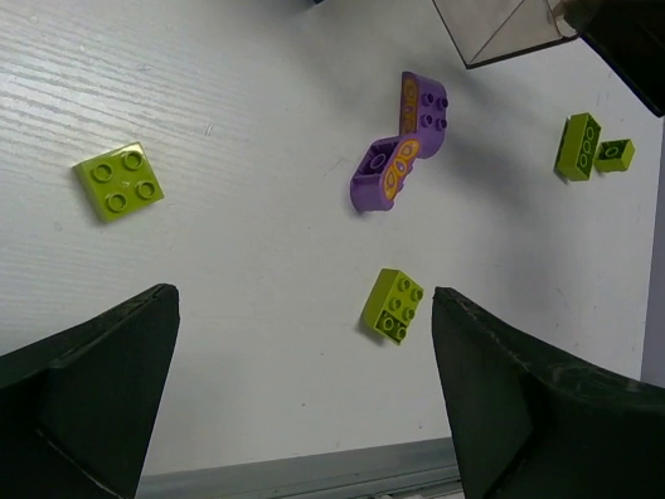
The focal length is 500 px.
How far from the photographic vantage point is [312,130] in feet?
1.10

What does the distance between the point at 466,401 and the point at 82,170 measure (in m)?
0.21

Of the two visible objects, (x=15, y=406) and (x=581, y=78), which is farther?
(x=581, y=78)

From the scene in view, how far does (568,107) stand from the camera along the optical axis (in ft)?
1.75

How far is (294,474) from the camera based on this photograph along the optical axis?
343 mm

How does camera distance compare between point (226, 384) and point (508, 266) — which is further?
point (508, 266)

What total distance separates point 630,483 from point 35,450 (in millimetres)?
83

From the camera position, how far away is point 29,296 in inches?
9.40

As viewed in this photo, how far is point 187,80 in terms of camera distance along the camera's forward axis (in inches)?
11.06

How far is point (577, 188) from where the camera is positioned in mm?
551

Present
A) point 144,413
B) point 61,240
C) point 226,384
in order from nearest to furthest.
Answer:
point 144,413 → point 61,240 → point 226,384

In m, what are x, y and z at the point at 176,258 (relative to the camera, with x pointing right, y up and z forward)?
(-0.090, -0.005, 0.283)

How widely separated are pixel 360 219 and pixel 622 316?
0.45 m

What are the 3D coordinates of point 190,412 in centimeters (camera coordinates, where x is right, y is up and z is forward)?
(-8.4, -9.7, 29.3)

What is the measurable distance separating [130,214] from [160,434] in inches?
4.97

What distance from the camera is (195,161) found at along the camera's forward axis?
0.941 feet

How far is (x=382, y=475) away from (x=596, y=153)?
0.43 m

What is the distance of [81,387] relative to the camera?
0.09 meters

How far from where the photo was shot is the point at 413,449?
1.351 feet

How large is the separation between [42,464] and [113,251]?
0.20 metres

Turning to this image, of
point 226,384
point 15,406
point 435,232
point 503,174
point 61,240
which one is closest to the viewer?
point 15,406

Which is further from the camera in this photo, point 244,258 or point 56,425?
point 244,258

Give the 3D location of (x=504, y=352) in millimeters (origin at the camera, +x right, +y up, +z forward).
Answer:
(32, -19, 93)
